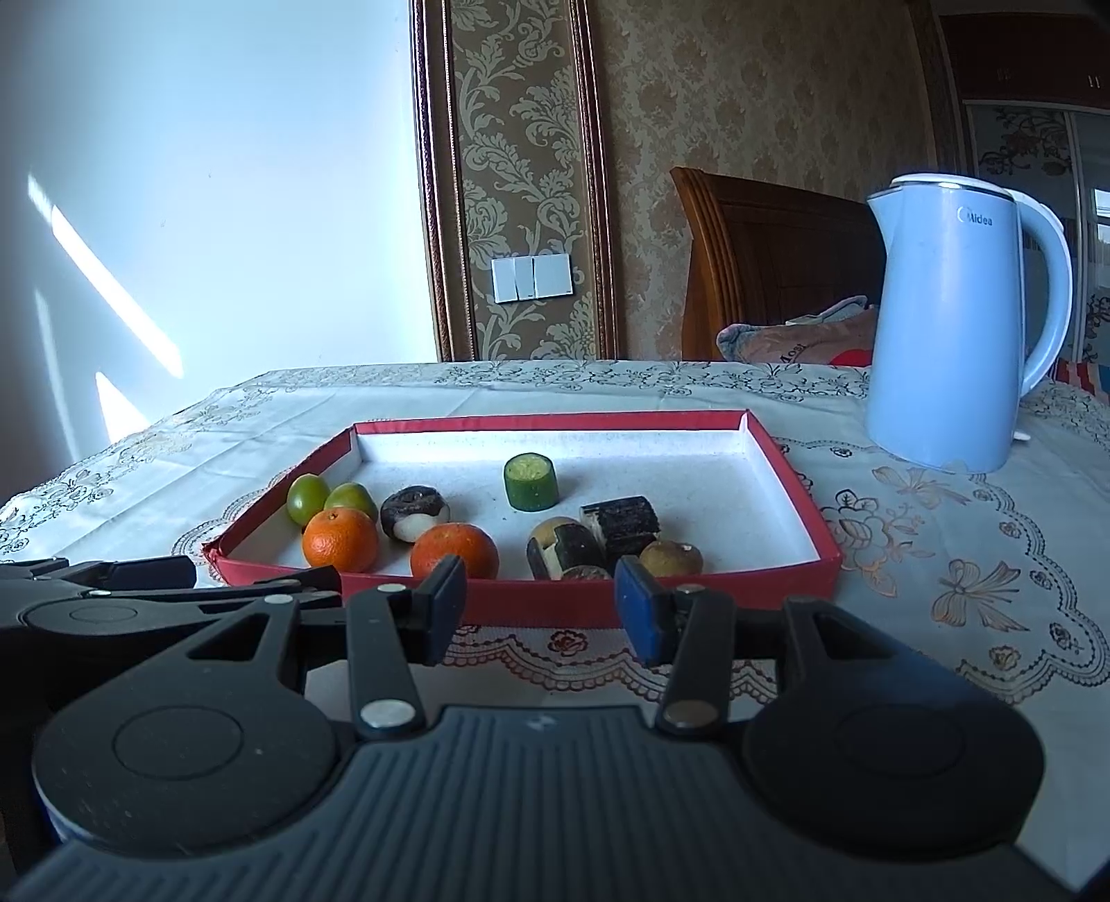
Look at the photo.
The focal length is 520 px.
Q: If the frame were rotated by two half-turns, where would the green cucumber stub sit relative to the pale blue kettle, right or left?
A) left B) right
A: A
Q: If the red-rimmed tray near (x=722, y=490) gets towed away from the middle of the image, which side goes last, right or left?
A) left B) right
A: A
Q: To slide the cut green fruit near (x=306, y=499) toward the green cucumber stub, which way should I push it, left or right, from the camera's view?
A) left B) right
A: B
Q: Suppose the cut green fruit near (x=306, y=499) is moved to where the pale blue kettle now sits. Which way does it go in the image, right or left?
A) right B) left
A: A
